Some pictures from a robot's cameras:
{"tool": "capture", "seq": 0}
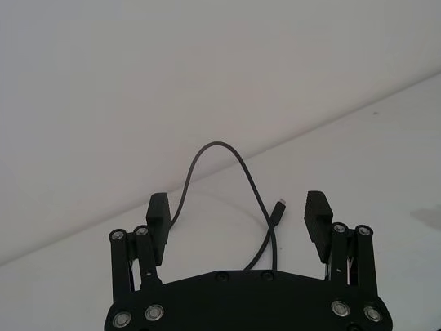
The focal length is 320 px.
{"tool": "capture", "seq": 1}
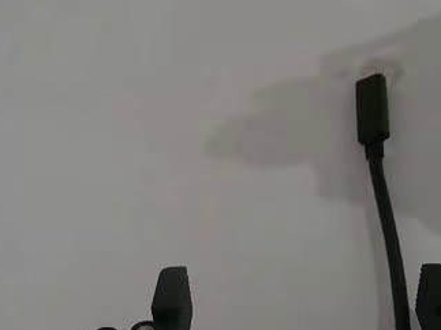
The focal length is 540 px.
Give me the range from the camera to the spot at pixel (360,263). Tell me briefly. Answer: That's 217 mm.
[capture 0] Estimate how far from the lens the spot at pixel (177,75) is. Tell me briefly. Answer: Maybe 379 mm.
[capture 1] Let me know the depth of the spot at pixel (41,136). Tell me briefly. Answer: Roughly 291 mm.
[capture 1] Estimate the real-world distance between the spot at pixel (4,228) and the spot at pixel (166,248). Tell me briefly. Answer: 84 mm or so.
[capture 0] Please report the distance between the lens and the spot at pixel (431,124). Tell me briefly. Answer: Approximately 464 mm.
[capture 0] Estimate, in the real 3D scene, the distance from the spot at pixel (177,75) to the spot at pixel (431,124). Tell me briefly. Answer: Around 375 mm, point to point.
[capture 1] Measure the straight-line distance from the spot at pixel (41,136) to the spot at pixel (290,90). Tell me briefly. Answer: 130 mm or so.
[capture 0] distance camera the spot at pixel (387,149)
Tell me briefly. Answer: The camera is 423 mm from the spot at pixel (387,149).
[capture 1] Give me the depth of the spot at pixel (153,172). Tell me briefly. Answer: About 264 mm from the camera.
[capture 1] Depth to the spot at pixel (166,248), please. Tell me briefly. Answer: Estimated at 244 mm.
